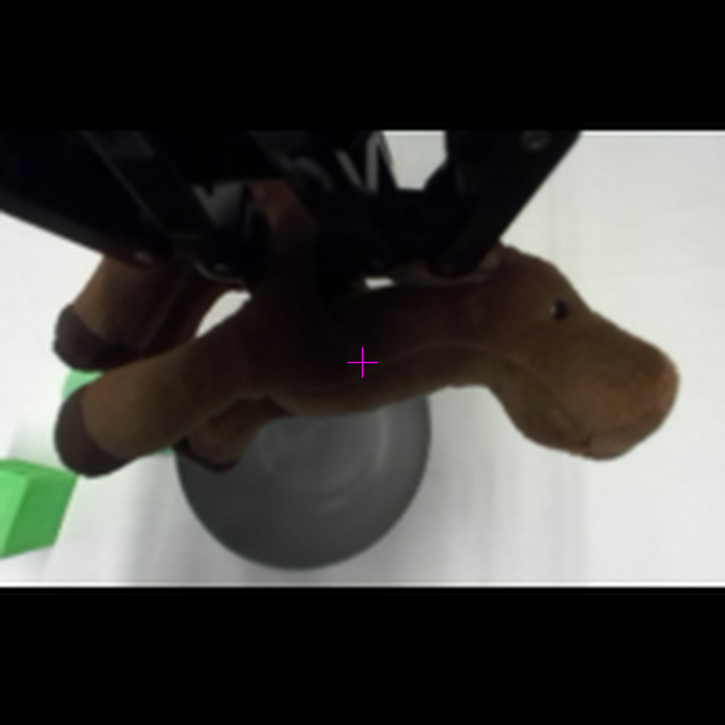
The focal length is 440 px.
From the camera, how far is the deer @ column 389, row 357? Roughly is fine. 5 inches.
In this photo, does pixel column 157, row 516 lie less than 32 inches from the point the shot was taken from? Yep.
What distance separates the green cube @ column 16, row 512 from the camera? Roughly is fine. 12 inches.
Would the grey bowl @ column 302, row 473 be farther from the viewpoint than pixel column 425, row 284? Yep.
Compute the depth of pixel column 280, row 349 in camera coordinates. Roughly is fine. 5 inches.
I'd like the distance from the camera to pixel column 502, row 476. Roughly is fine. 14 inches.
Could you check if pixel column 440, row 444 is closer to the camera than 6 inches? Nope.
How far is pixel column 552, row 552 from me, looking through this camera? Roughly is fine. 13 inches.
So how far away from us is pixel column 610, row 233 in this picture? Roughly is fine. 15 inches.
